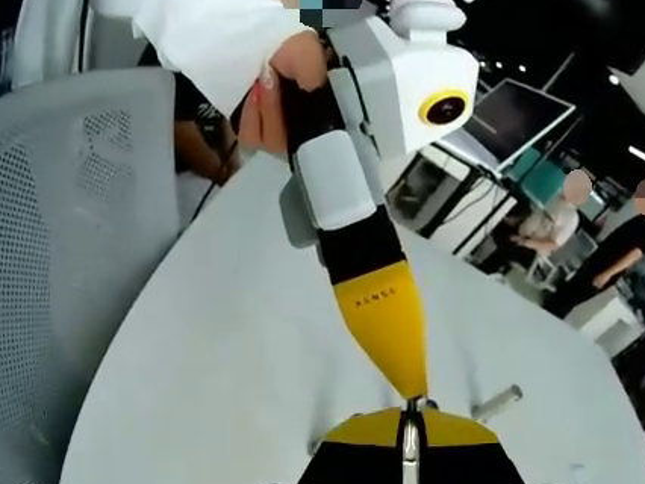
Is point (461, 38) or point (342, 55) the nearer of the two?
point (342, 55)

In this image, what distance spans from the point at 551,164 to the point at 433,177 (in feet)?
3.858

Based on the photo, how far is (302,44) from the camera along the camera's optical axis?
0.455 feet

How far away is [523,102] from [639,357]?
391.4cm

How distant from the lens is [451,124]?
158 millimetres

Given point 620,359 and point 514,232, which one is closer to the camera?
point 514,232

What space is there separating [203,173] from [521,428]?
82.4 cm

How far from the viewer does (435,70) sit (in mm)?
126

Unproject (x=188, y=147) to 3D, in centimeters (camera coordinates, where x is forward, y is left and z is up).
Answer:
(66.3, 31.1, 21.3)

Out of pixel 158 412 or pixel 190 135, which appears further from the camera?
pixel 190 135

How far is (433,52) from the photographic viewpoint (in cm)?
12.1

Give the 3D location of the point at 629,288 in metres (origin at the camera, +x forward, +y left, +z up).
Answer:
(3.051, -4.399, -0.594)

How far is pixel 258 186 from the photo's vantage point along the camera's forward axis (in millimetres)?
460

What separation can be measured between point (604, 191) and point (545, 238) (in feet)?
12.483

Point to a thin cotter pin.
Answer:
(411, 439)

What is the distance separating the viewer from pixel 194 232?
332 mm

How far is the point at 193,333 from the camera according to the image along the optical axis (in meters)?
0.245

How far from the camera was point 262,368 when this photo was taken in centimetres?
25.1
